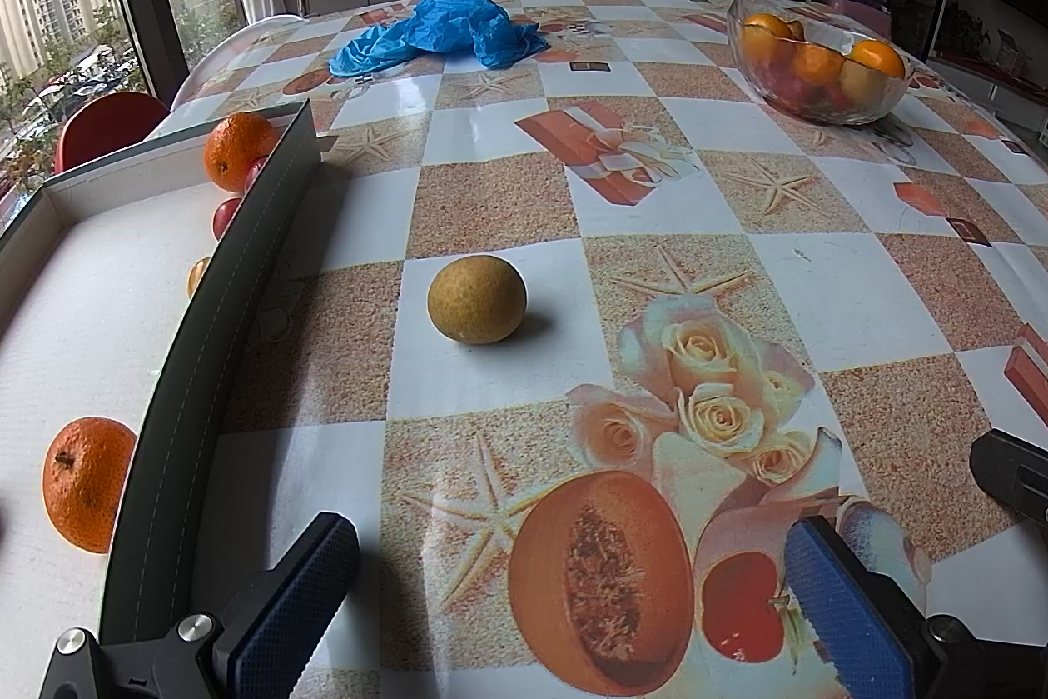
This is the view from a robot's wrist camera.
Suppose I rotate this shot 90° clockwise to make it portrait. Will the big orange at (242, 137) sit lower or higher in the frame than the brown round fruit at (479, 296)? Higher
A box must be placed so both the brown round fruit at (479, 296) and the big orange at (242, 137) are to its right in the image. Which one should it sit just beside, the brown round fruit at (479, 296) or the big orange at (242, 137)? The big orange
